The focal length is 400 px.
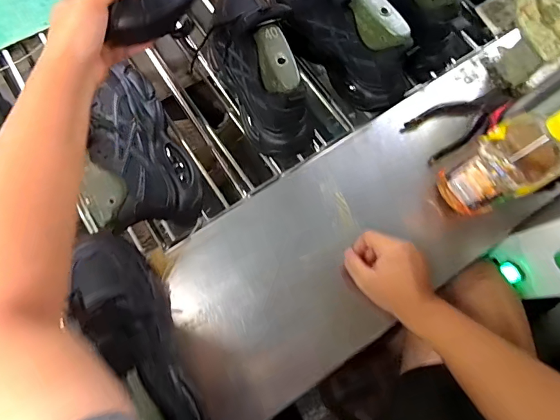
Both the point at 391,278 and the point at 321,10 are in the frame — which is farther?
the point at 321,10

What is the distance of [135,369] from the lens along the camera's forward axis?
1.274 feet

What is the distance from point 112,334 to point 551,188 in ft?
1.989

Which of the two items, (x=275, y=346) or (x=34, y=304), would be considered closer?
(x=34, y=304)

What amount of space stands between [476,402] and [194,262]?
0.354 meters

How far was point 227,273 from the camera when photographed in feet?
1.783

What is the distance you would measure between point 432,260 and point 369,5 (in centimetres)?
38.5

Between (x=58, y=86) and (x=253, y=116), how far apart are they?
31.3 centimetres

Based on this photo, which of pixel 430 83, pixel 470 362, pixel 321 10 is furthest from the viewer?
pixel 430 83

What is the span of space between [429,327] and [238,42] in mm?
450

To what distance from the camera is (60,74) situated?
1.048ft

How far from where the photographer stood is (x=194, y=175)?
562 mm

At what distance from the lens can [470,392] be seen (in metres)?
0.473

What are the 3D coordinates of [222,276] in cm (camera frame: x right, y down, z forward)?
(-7.9, 8.5, 54.2)

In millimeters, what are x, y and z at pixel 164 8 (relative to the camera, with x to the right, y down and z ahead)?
(-118, -205, 378)

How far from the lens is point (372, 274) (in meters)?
0.508

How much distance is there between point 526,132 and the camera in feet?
1.615

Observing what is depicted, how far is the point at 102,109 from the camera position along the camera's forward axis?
0.542m

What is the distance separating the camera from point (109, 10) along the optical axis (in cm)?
36.0

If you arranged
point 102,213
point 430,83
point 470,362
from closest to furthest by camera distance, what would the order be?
1. point 470,362
2. point 102,213
3. point 430,83

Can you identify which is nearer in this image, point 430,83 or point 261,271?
point 261,271

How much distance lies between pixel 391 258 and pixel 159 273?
0.963ft

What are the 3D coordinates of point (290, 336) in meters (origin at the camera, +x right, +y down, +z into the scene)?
(0.010, 0.155, 0.532)
